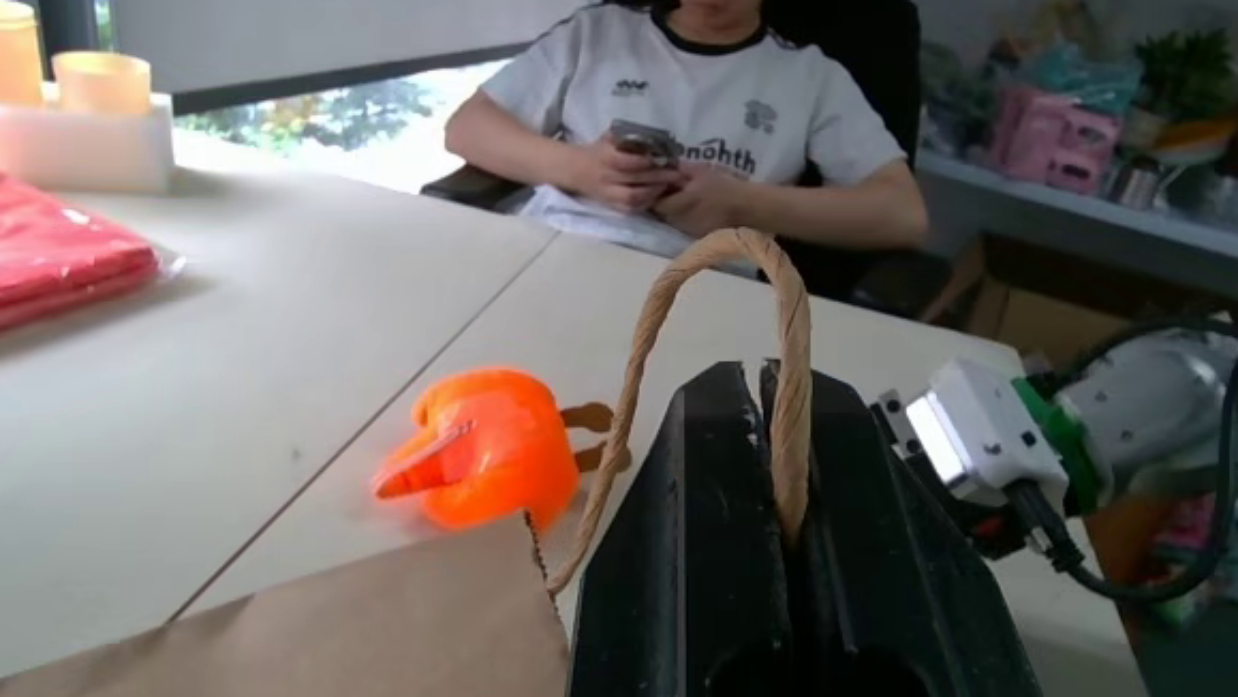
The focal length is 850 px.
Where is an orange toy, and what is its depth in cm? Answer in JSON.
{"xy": [486, 445], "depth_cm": 38.0}
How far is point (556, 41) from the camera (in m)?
1.141
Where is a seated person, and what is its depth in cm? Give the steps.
Pixel: (708, 78)
Endpoints: (461, 159), (788, 38)
Span in pixels = √((788 − 461)² + (159 − 38)²) = 349 px
Real span ≈ 47.3 cm
Depth = focal length × real span ÷ span in pixels = 850 × 47.3 ÷ 349 = 115.2 cm
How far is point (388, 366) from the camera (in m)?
0.498
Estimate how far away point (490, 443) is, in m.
0.381
